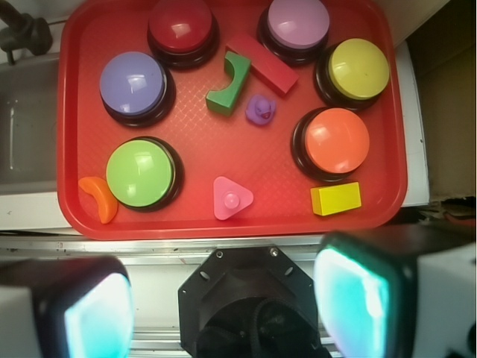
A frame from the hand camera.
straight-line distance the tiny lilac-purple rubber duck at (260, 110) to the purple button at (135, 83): 0.145m
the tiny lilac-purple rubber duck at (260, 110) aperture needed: 0.032m
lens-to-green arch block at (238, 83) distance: 0.274m
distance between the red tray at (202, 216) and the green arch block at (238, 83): 0.160m
